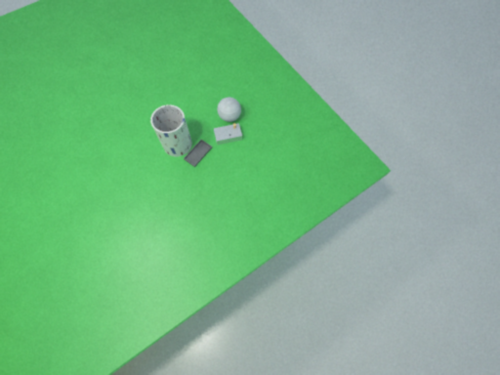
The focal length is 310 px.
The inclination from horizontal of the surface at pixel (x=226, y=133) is 2 degrees.
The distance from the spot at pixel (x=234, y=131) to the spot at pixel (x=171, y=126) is 7 inches.
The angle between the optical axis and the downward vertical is 22 degrees.
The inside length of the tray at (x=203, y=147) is 3 inches.
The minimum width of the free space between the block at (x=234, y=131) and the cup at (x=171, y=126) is 3 inches.
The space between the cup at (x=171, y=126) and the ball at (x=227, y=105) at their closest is 4 inches.
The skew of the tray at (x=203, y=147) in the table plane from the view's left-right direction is 54 degrees.
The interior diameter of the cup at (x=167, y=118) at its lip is 3 inches.
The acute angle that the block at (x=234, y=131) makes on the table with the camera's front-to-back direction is 74 degrees.
